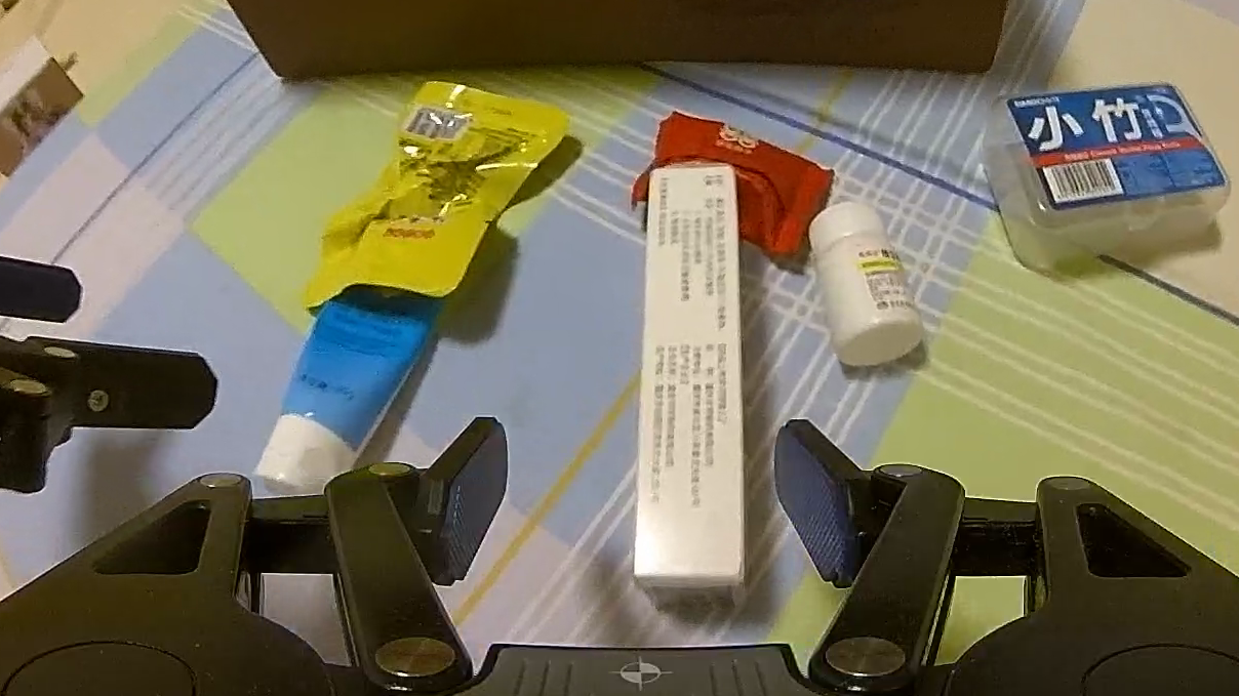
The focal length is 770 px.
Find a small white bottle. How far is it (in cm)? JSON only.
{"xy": [866, 290], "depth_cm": 22.0}
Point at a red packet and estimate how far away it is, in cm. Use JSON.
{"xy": [744, 179], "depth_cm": 25.6}
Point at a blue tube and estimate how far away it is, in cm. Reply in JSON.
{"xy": [344, 374], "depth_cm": 23.6}
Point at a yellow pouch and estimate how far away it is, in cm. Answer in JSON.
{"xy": [427, 199], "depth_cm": 27.2}
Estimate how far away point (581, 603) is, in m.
0.205
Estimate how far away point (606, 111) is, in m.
0.314
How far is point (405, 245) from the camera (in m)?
0.254
